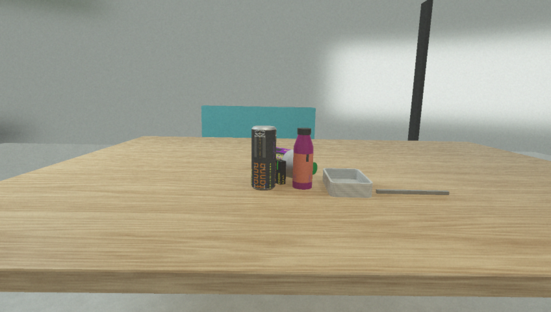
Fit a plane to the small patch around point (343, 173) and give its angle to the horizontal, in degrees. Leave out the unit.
90
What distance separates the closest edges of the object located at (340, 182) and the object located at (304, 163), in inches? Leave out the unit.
1.2
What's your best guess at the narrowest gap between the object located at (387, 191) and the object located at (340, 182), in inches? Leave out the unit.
0.7
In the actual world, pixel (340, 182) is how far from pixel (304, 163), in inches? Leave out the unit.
3.5
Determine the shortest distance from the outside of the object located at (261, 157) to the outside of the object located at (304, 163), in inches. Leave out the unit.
1.5
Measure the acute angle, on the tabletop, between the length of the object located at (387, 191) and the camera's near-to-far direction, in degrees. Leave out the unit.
90
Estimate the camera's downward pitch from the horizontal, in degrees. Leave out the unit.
11
